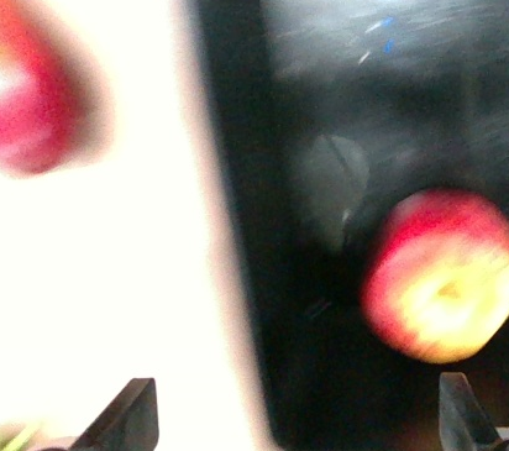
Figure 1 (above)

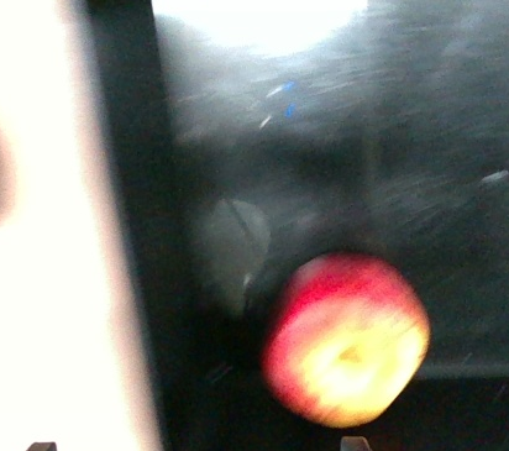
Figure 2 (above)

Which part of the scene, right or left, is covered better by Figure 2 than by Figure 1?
Right.
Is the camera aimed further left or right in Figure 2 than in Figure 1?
Right.
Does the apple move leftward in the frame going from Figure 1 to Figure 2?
Yes.
